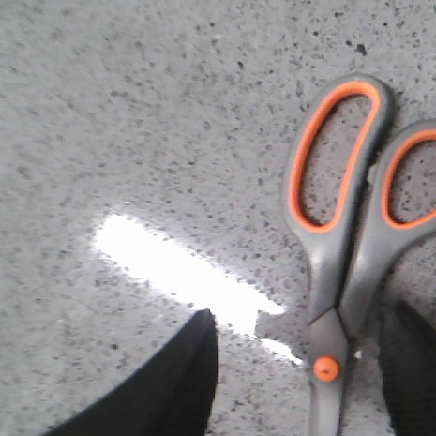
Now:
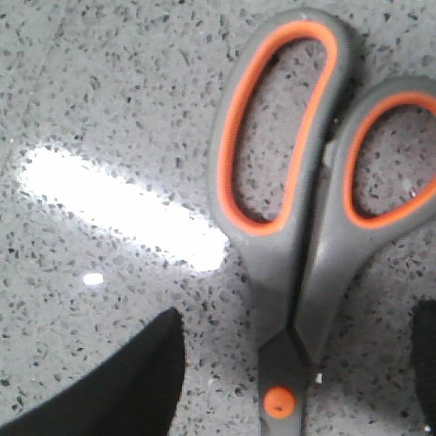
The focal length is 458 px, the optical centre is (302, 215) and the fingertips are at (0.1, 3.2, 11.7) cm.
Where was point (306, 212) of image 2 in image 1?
[353, 218]
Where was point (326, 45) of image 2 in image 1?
[371, 98]
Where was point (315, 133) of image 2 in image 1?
[361, 159]
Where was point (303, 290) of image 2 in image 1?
[348, 278]
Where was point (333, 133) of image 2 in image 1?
[375, 160]
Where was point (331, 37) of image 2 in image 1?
[375, 92]
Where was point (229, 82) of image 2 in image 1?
[301, 124]
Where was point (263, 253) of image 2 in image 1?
[319, 247]
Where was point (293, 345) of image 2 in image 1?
[339, 321]
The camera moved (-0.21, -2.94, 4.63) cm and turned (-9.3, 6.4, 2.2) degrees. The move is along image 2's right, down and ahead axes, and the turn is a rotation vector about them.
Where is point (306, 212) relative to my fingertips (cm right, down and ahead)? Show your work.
In image 1: (353, 218)
Lens distortion: small
Without the rotation = (353, 218) rotated by (9.3, -6.4, -2.2) degrees = (300, 142)
Parallax in y = 142 - 212 = -70 px
Pixels from centre = 142 - 215 = -73 px
Depth = (focal length * move down - pixels from centre * move ahead) / parallax = (458 * (-2.94) - (-73) * 4.63) / (-70) = (-1346.52 - (-337.99)) / (-70) = -1008.53 / (-70) = 14.4 cm
Right of the camera = (x - centre x) * depth / focal length = (306 - 302) * 14.4 / 458 = 0.1 cm
Down from the camera = (y - centre y) * depth / focal length = (212 - 215) * 14.4 / 458 = -0.1 cm
Offset = (right, down, depth) - fingertips = (0.1, -0.1, 14.4) - (0.1, 3.2, 11.7) = (0.0, -3.3, 2.7) cm
Would closing now pinch that exact spot? no
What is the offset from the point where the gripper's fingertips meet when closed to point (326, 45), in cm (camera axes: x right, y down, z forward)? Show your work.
In image 1: (371, 98)
Lens distortion: small
Without the rotation = (371, 98) rotated by (9.3, -6.4, -2.2) degrees = (315, 15)
Parallax in y = 15 - 45 = -30 px
Pixels from centre = 15 - 215 = -200 px
Depth = (focal length * move down - pixels from centre * move ahead) / parallax = (458 * (-2.94) - (-200) * 4.63) / (-30) = (-1346.52 - (-926)) / (-30) = -420.52 / (-30) = 14.0 cm
Right of the camera = (x - centre x) * depth / focal length = (326 - 302) * 14.0 / 458 = 0.7 cm
Down from the camera = (y - centre y) * depth / focal length = (45 - 215) * 14.0 / 458 = -5.2 cm
Offset = (right, down, depth) - fingertips = (0.7, -5.2, 14.0) - (0.1, 3.2, 11.7) = (0.6, -8.4, 2.3) cm
Would closing now pinch that exact spot? no
